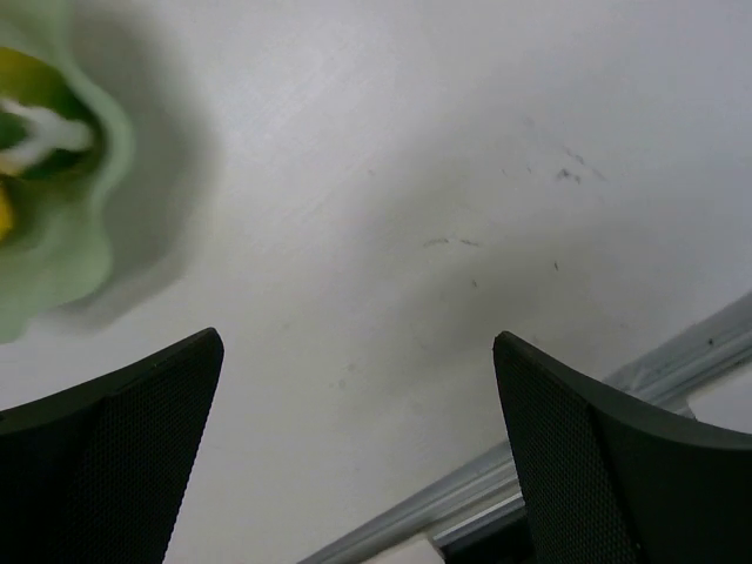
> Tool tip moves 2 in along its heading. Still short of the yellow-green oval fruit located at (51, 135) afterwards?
yes
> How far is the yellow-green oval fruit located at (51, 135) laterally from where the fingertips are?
170 mm left
